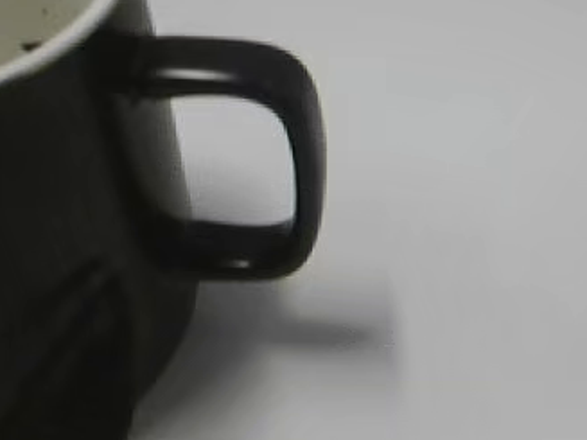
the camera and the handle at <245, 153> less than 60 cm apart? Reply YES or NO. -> YES
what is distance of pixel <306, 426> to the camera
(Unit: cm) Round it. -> 18 cm
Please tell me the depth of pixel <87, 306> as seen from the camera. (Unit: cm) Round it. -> 11 cm
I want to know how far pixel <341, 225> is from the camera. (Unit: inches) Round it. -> 9 in
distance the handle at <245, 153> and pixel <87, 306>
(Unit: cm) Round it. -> 13 cm
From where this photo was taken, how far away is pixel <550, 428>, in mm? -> 179 mm
